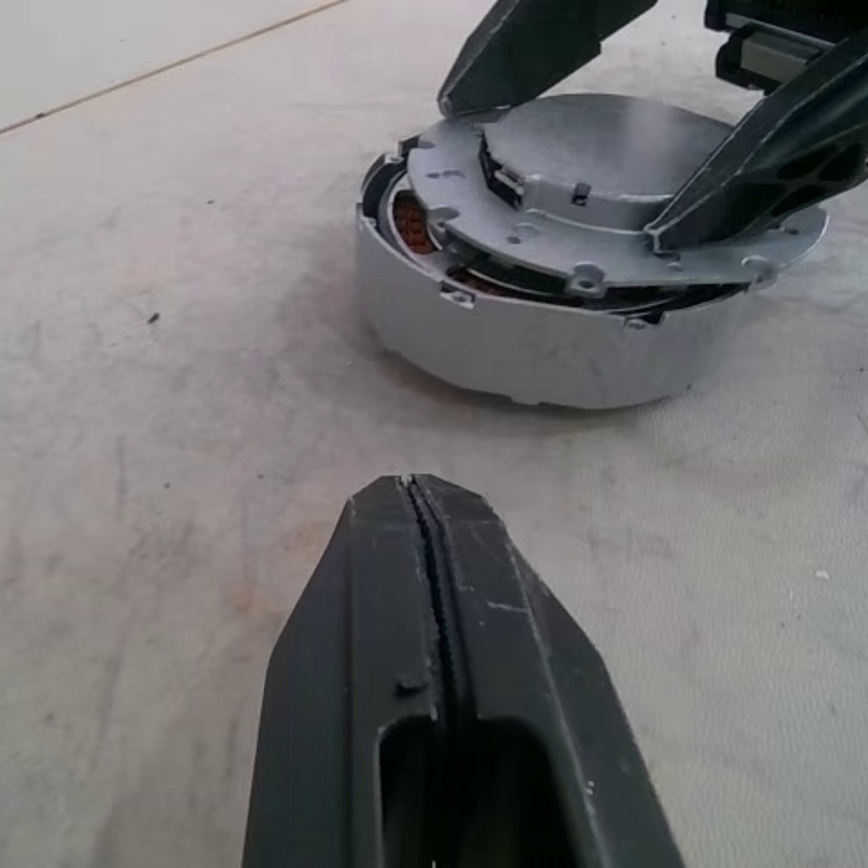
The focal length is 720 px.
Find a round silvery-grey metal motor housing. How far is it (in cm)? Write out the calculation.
Pixel: (510, 275)
Endpoints: (359, 244), (800, 257)
Size in pixels = sqrt((800 - 359)^2 + (257 - 244)^2) = 441 px
True size: about 8.3 cm
Distance from the camera = focal length * true size / size in pixels = 720 * 8.3 / 441 = 13.6 cm
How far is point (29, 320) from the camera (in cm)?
16.7
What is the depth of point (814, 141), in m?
0.12
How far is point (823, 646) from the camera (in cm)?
10.4
